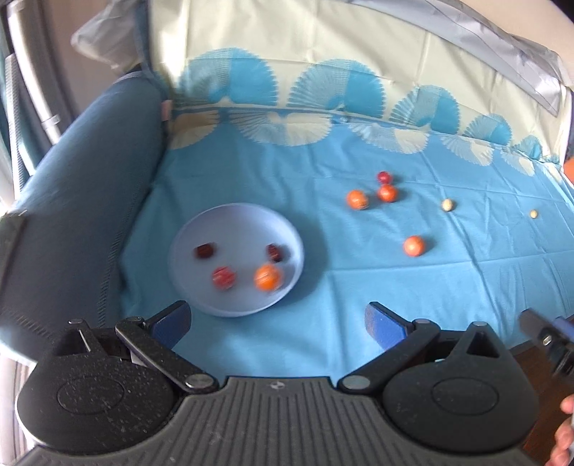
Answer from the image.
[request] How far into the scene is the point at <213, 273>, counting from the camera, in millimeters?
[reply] 370 mm.
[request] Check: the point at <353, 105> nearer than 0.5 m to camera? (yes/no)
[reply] No.
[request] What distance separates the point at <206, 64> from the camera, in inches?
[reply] 21.0 in.
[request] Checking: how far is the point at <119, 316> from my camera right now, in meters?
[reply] 0.315 m.
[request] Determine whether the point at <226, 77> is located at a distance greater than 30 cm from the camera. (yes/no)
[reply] Yes.
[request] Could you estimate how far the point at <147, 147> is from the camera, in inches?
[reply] 19.4 in.
